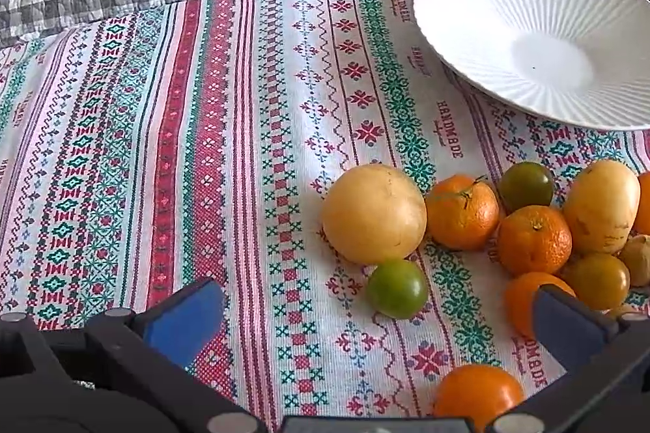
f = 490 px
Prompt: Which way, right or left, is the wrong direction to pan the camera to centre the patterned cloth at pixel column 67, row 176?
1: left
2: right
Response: 2

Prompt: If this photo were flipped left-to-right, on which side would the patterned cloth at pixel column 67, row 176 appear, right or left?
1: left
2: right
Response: 2

